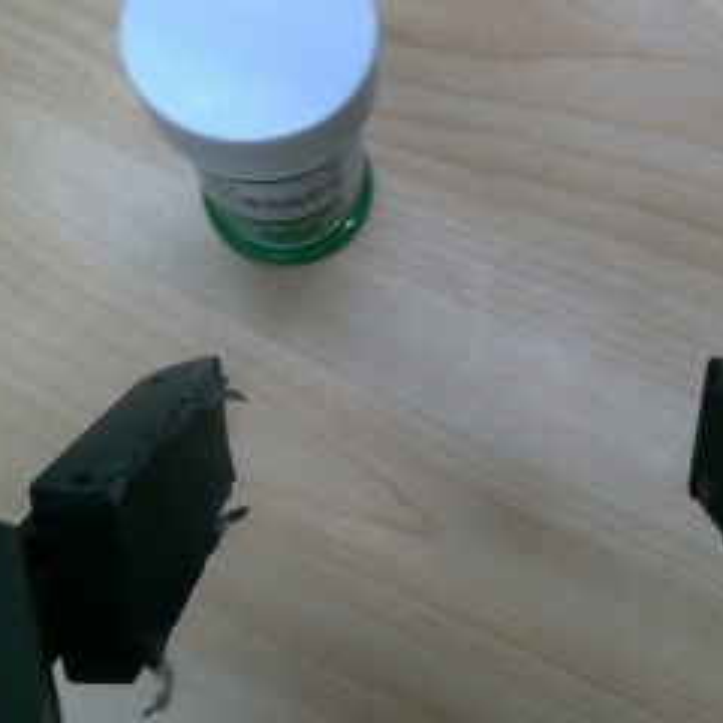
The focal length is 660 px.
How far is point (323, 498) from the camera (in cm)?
13.8
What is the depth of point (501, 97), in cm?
16.0
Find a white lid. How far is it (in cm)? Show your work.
Location: (248, 67)
Edges: (140, 90), (372, 90)
Span in pixels = 372 - 140 = 232 px
Physical span ≈ 3.5 cm
Distance from the camera = focal length · physical span / span in pixels = 660 · 3.5 / 232 = 10.0 cm
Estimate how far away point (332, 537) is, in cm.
13.6
